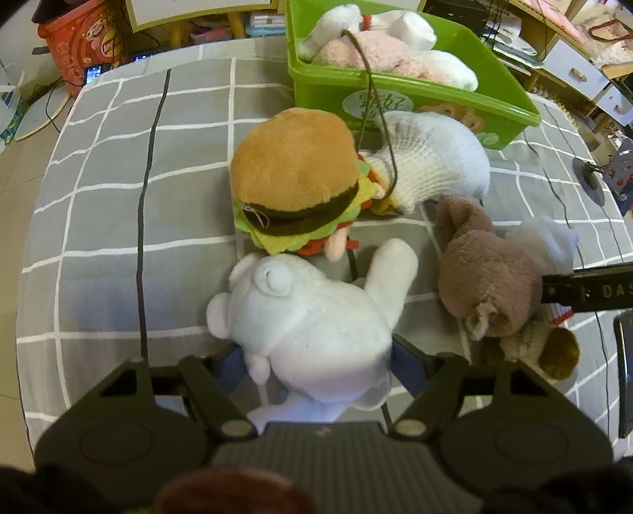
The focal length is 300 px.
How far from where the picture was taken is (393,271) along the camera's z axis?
14.4cm

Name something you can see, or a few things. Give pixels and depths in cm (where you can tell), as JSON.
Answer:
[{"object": "grey checked tabletop", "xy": [99, 206], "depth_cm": 17.0}, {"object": "brown plush toy", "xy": [491, 273], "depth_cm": 14.9}, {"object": "white knitted glove", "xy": [431, 162], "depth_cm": 17.3}, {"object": "green bin", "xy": [510, 107], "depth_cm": 19.5}, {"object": "white plush bear", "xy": [305, 320], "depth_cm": 12.1}, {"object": "thin brown cord", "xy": [370, 82]}]

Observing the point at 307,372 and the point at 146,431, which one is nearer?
the point at 146,431

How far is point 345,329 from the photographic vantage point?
4.77 inches

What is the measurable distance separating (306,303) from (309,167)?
60 millimetres

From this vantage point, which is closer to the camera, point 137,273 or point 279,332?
point 279,332

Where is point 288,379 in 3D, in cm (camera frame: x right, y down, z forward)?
(-1.5, 4.5, 11.8)

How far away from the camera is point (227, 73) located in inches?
9.29

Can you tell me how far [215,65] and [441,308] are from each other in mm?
315

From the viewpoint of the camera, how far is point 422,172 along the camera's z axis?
172 millimetres

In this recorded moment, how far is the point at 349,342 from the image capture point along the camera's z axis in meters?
0.12

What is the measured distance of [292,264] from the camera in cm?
13.2

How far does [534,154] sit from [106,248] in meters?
0.45

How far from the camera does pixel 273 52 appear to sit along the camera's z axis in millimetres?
263

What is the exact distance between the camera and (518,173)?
251 mm

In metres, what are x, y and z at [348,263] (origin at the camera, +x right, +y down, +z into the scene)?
(0.016, -0.005, 0.188)

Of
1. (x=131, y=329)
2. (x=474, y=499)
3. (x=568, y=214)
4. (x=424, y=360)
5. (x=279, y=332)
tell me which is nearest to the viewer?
(x=474, y=499)

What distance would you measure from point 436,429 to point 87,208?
0.25 m
